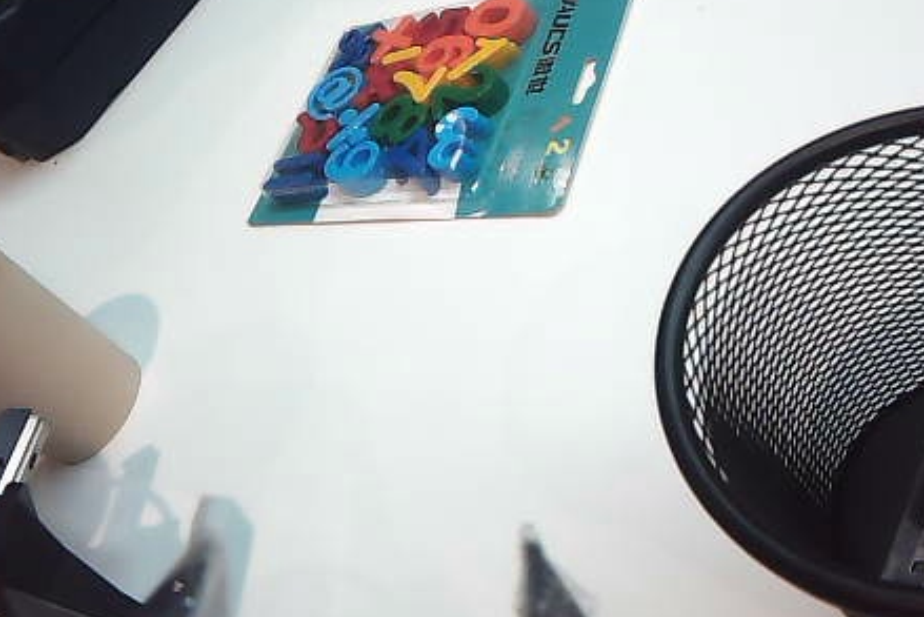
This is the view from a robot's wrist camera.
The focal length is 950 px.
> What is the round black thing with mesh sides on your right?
A mesh basket or bin
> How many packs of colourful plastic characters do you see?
There is one pack.
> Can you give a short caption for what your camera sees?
Packaged plastic characters and a mesh bin on a white surface
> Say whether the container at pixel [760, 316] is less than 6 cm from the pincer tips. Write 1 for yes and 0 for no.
0
